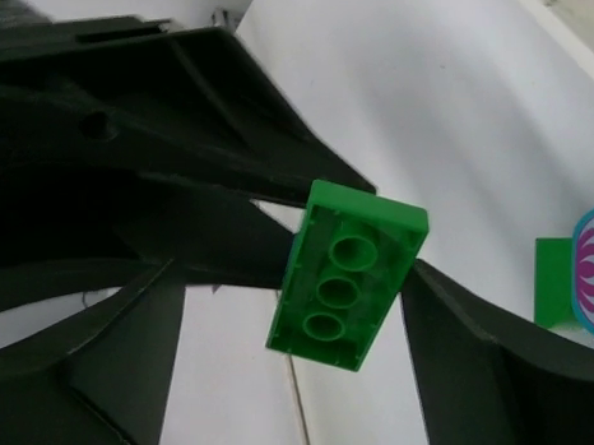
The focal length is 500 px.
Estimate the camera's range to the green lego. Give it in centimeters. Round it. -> That's 14 cm.
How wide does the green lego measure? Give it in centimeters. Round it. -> 3 cm wide.
